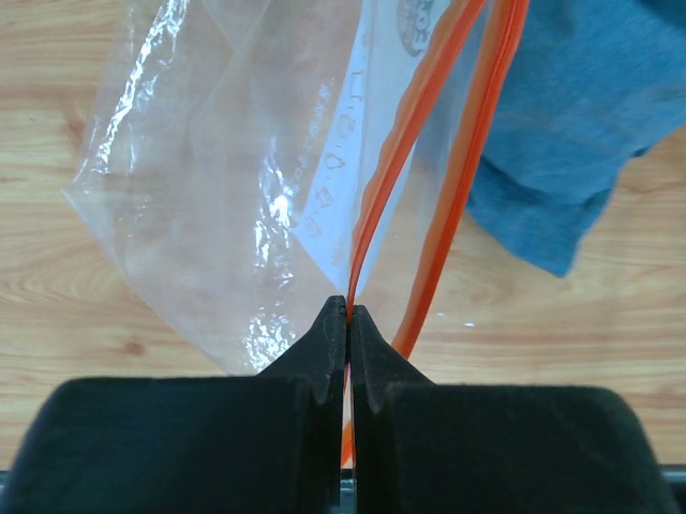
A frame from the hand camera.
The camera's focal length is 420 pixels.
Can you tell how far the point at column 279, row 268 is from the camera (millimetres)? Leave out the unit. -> 330
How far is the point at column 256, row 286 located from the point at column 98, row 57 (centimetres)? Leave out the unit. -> 19.8
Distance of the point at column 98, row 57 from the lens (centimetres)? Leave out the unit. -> 29.2
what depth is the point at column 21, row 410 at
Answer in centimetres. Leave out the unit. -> 35.0
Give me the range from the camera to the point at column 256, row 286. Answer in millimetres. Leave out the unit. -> 333
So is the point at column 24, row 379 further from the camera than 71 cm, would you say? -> nope
